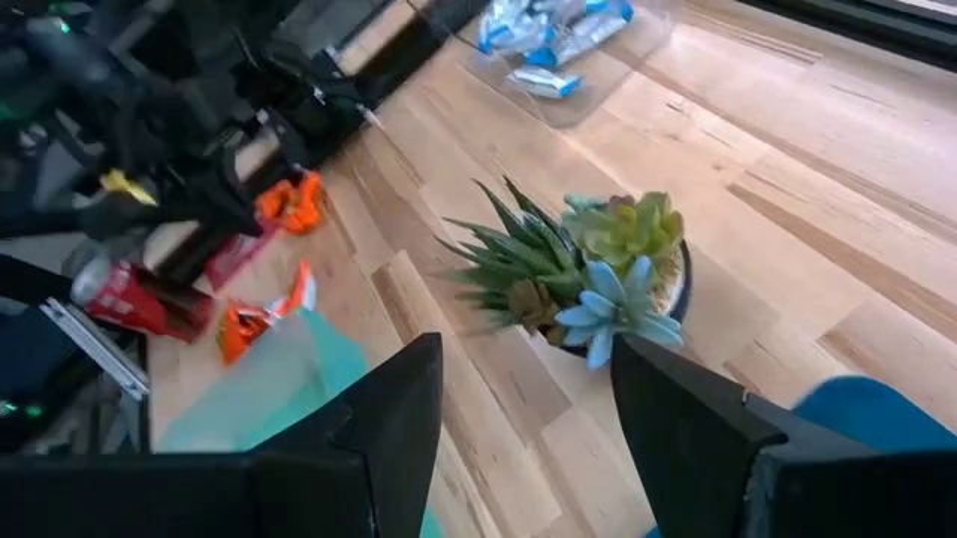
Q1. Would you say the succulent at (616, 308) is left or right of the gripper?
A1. Right for the succulent at (616, 308).

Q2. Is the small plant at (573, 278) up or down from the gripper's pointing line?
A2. You'd move down.

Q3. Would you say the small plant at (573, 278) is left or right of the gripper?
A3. Right for the small plant at (573, 278).

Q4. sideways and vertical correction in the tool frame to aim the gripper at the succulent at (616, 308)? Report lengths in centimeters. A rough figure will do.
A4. The gripper should go 5 centimeters to the right and 5 centimeters down.

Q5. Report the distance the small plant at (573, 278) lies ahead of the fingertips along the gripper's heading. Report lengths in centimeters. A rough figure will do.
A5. About 15 centimeters, forward only.

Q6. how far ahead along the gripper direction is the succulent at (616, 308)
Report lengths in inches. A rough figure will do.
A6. Approximately 5 inches.

